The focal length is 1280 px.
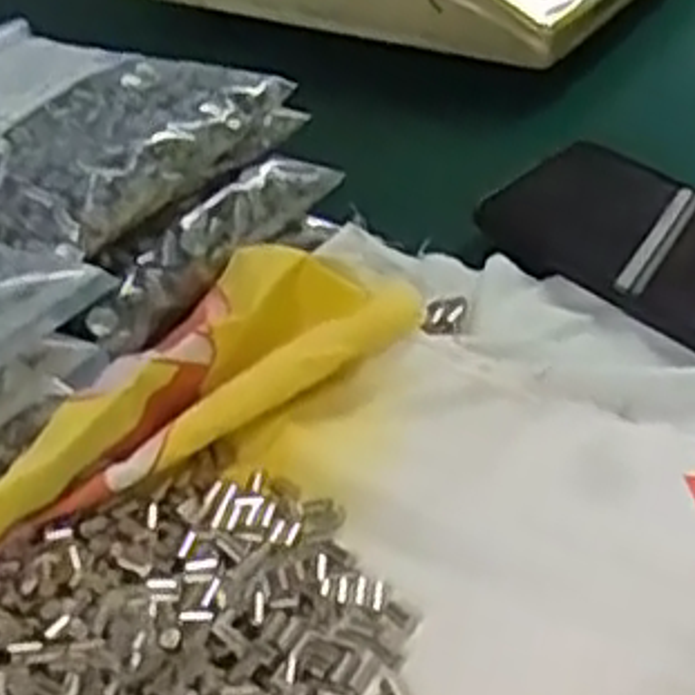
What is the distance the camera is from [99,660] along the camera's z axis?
402 millimetres

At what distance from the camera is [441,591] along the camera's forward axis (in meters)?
0.42

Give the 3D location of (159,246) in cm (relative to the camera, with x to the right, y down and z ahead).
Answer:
(-7.3, -4.0, 50.6)

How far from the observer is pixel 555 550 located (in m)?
0.42

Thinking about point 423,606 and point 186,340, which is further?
point 186,340

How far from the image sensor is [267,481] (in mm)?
474

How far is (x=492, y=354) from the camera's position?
1.627 ft

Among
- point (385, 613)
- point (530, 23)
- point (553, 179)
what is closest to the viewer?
point (385, 613)

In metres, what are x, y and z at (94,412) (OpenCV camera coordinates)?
(-0.085, 0.021, 0.446)

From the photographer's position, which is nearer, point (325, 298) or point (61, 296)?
point (61, 296)

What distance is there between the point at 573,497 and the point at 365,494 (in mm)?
73

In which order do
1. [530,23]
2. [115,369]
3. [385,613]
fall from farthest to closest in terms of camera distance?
[530,23] → [115,369] → [385,613]

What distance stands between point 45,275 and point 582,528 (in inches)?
7.83

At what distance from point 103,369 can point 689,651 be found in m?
0.22

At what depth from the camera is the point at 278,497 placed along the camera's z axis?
1.531 feet

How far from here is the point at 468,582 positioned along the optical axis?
1.379 feet

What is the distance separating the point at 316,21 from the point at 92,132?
28.8 cm

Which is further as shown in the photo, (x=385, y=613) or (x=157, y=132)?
(x=157, y=132)

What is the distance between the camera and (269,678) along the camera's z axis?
40.0cm

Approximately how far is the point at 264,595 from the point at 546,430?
0.12 m

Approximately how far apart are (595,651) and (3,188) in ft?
0.88

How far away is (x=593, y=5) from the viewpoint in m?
0.69

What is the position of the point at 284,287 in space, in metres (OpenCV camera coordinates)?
(-0.024, -0.024, 0.507)
